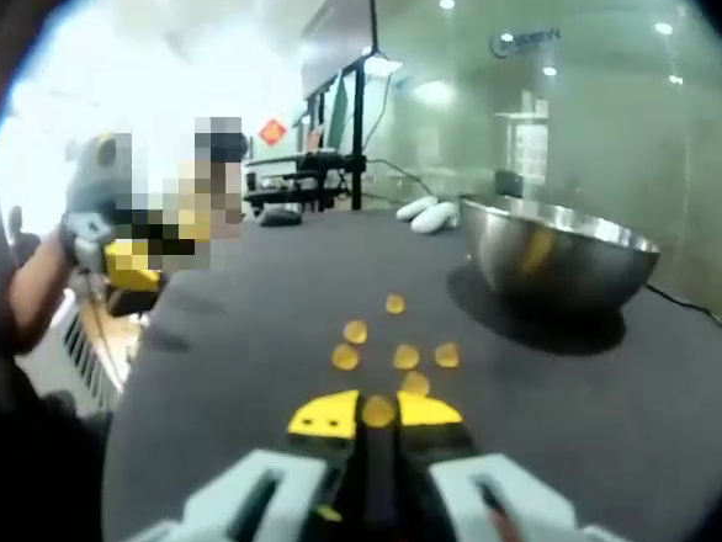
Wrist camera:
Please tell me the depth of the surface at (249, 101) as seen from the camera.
227.7 centimeters.
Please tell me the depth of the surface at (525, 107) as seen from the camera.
46.5 centimeters.
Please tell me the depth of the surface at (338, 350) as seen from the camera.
16.5 centimeters.
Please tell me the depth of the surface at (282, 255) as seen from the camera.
35.0 centimeters.
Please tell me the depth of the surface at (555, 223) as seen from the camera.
24.4 centimeters.
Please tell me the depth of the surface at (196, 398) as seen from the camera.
11.6 centimeters.
